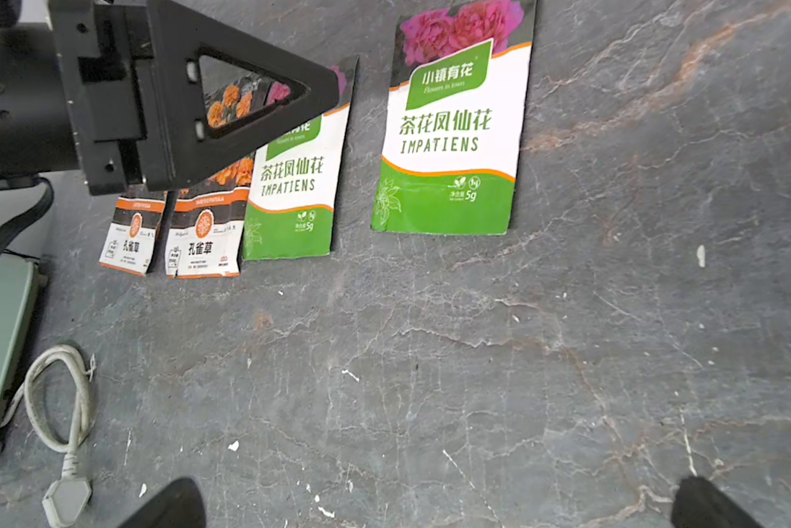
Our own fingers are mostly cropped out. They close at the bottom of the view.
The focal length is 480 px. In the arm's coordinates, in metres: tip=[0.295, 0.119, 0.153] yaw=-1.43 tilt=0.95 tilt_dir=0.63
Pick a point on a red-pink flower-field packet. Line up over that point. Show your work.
Red-pink flower-field packet: at (462, 50)
Going straight down, the gripper lands at: (624, 451)
Gap right in the picture ≈ -0.074 m
Gap up in the picture ≈ 0.219 m
Picture right, in the arm's axes = (cos(yaw), sin(yaw)) = (cos(-1.43), sin(-1.43)) = (0.140, -0.990)
Picture up, in the arm's axes = (-sin(yaw), cos(yaw)) = (0.990, 0.140)
Move = gap right * picture right + gap up * picture up = -0.074 * (0.140, -0.990) + 0.219 * (0.990, 0.140) = (0.206, 0.104) m
New position = tip + move = (0.295, 0.119) + (0.206, 0.104) = (0.501, 0.223) m
Distance to move = sqrt(0.206^2 + 0.104^2) = 0.231 m
Lined up before the move (within 0.02 m)? 0.231 >= 0.02, so no
